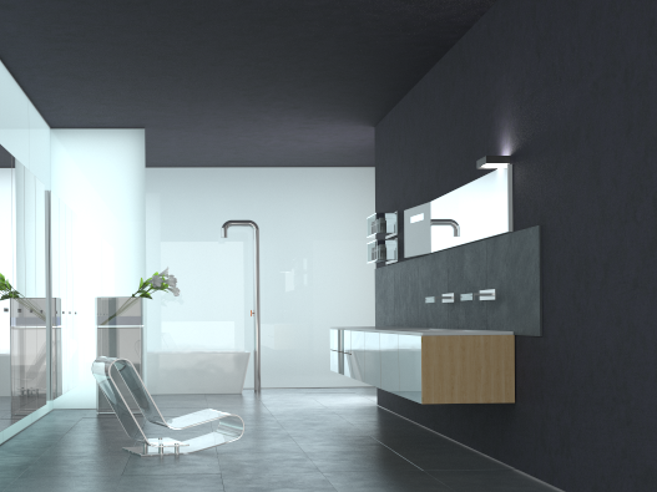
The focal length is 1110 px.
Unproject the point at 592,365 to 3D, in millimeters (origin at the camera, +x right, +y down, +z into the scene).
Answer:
(1663, 760, 7080)

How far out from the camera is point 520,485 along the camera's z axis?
25.9 ft

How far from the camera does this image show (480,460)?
30.4ft

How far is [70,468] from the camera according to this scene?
8.71 meters

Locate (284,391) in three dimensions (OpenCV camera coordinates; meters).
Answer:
(-0.71, 2.37, 17.86)

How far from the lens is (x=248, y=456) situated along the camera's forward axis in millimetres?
9511

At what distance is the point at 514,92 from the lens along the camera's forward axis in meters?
8.83

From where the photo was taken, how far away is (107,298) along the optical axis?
13892 millimetres

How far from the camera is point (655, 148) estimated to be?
20.4ft

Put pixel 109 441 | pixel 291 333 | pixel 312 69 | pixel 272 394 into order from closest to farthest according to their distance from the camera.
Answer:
1. pixel 109 441
2. pixel 312 69
3. pixel 272 394
4. pixel 291 333

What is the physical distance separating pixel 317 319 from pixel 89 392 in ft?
17.4

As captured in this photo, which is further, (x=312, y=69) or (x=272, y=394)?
(x=272, y=394)

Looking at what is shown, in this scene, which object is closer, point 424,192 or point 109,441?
point 109,441

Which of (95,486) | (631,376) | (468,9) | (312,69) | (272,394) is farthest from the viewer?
(272,394)

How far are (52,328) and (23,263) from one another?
7.03 feet

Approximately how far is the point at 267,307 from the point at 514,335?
1037 centimetres

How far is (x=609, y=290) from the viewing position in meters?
6.83

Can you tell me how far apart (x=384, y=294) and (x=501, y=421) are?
539 centimetres

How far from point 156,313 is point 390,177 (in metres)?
6.12

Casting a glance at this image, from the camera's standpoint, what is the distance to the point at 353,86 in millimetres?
12560

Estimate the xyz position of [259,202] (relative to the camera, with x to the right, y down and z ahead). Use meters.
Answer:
(-1.17, -0.74, 18.87)

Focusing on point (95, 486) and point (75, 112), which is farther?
point (75, 112)

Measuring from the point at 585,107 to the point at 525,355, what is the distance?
6.86 ft
